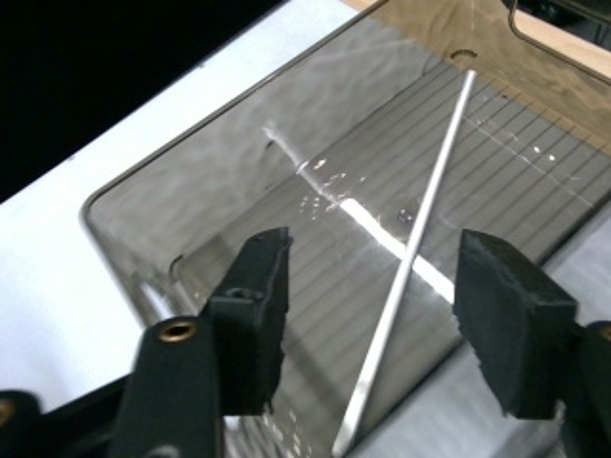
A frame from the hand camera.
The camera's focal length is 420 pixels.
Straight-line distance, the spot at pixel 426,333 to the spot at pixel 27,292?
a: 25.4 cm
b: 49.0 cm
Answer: a
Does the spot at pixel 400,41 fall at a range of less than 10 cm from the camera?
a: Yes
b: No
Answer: b
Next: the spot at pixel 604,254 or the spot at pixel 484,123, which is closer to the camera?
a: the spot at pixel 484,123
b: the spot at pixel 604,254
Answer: b
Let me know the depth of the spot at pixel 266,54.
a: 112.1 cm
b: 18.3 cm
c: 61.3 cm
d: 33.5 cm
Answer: d
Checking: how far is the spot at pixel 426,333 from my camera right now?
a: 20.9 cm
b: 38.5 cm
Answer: a
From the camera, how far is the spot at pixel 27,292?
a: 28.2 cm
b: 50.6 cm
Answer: a
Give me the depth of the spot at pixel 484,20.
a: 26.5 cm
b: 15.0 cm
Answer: a
